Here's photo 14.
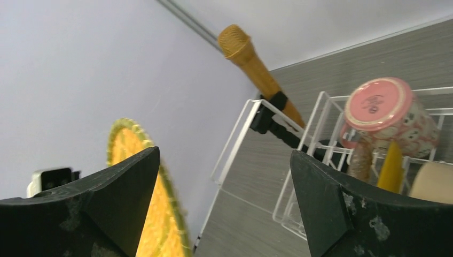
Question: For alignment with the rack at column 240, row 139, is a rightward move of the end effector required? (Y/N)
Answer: Y

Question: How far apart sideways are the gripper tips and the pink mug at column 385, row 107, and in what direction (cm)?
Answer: right by 21.2

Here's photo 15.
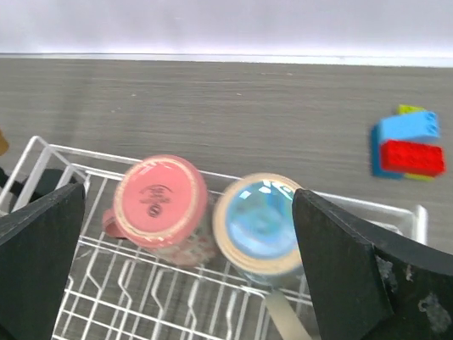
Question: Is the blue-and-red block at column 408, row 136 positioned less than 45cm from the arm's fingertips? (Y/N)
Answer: Y

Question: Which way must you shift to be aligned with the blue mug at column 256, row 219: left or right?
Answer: right

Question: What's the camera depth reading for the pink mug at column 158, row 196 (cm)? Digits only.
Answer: 32.3

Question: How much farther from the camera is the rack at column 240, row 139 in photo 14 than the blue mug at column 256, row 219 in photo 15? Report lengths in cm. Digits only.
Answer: 6.9

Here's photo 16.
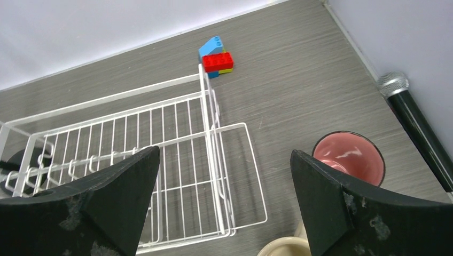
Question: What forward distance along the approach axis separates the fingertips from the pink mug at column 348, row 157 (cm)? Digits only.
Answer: 7.8

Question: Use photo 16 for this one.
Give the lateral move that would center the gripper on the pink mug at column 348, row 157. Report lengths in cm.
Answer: right by 15.8

